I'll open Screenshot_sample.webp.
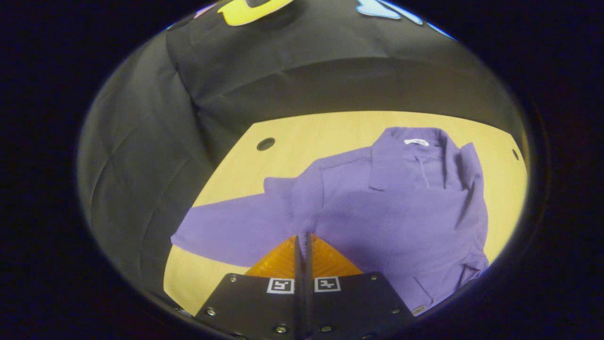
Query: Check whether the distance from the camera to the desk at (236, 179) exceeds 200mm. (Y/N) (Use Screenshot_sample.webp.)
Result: Y.
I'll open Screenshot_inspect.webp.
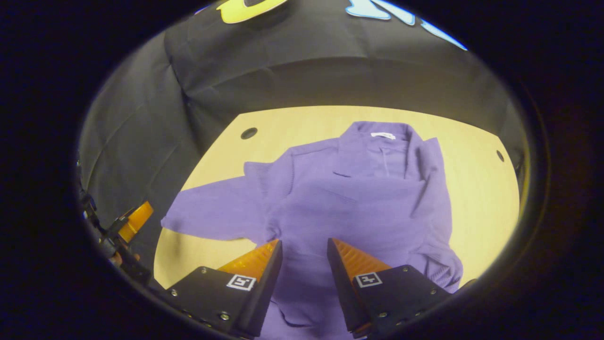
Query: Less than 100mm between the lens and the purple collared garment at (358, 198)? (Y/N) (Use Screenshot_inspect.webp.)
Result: N.
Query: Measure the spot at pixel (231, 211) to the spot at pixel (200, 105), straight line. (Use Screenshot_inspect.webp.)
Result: Approx. 665mm.
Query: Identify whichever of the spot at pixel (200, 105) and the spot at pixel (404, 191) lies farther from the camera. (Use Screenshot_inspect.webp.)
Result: The spot at pixel (200, 105).
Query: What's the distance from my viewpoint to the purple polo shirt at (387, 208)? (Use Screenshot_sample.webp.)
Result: Approx. 181mm.
